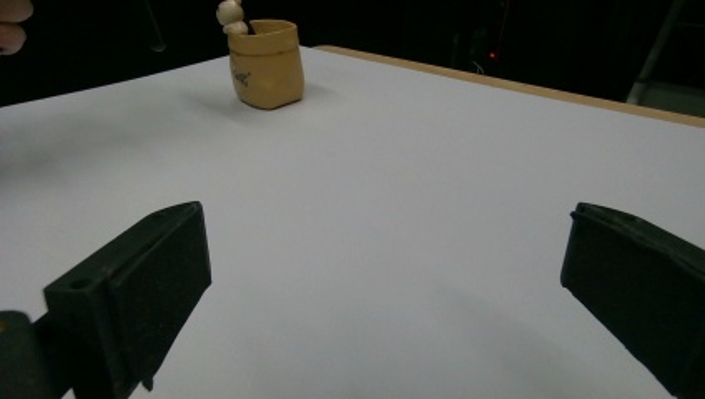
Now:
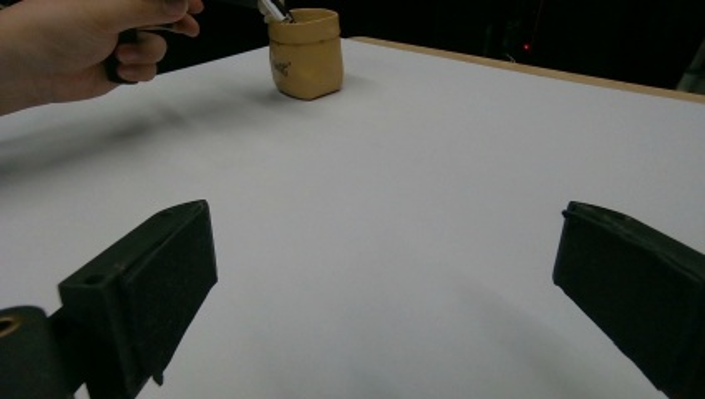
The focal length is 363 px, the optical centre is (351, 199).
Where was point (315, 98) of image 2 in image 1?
[275, 108]
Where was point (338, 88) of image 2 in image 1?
[299, 98]
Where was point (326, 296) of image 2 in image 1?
[272, 309]
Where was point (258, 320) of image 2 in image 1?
[203, 334]
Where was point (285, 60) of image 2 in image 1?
[244, 70]
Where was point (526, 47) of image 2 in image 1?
[492, 55]
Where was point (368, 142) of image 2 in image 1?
[325, 152]
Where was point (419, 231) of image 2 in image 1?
[368, 242]
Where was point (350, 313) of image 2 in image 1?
[294, 325]
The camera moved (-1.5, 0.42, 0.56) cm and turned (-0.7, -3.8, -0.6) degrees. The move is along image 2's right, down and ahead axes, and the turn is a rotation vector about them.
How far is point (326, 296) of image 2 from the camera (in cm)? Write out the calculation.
In image 1: (272, 309)
Lens distortion: small
Corrected for the turn = (272, 309) rotated by (0.7, 3.8, 0.6) degrees = (296, 302)
Disparity in x = 296 - 326 = -30 px
Pixels from centre = 296 - 351 = -55 px
Depth = (focal length · move right - pixels from centre · move ahead) / disparity = (363 · (-1.5) - (-55) · 0.56) / (-30) = (-544.5 - (-30.8)) / (-30) = -513.7 / (-30) = 17.1 cm
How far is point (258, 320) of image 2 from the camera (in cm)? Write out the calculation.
In image 1: (203, 334)
Lens distortion: small
Corrected for the turn = (203, 334) rotated by (0.7, 3.8, 0.6) degrees = (230, 324)
Disparity in x = 230 - 258 = -28 px
Pixels from centre = 230 - 351 = -121 px
Depth = (focal length · move right - pixels from centre · move ahead) / disparity = (363 · (-1.5) - (-121) · 0.56) / (-28) = (-544.5 - (-67.76)) / (-28) = -476.74 / (-28) = 17.0 cm
